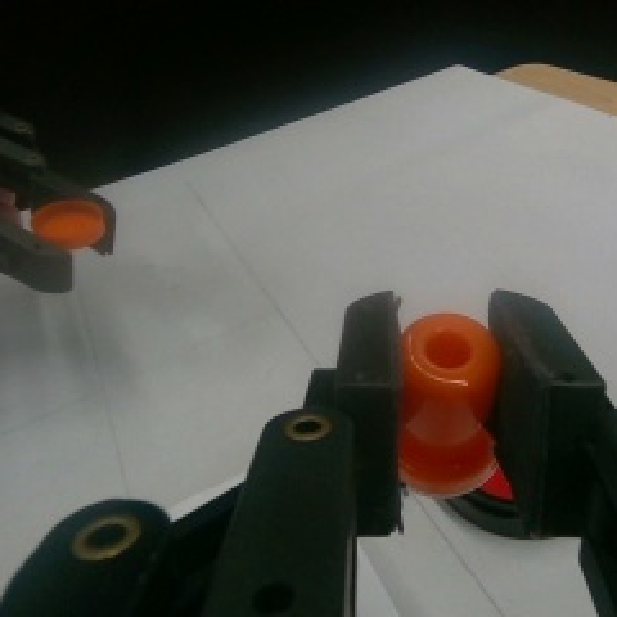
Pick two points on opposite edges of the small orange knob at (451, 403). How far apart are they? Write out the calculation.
Actual size: about 3.1 cm
Opposite edges: (451, 314), (451, 494)
Apparent size = 494 - 314 = 180 px
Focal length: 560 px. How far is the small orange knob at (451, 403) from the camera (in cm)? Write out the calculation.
Depth = focal length * actual size / apparent size = 560 * 3.1 / 180 = 9.6 cm
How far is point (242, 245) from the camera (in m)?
0.352
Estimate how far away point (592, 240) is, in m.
0.306
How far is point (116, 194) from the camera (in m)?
0.435
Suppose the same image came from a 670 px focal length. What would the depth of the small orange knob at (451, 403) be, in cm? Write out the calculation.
Depth = focal length * actual size / apparent size = 670 * 3.1 / 180 = 11.5 cm
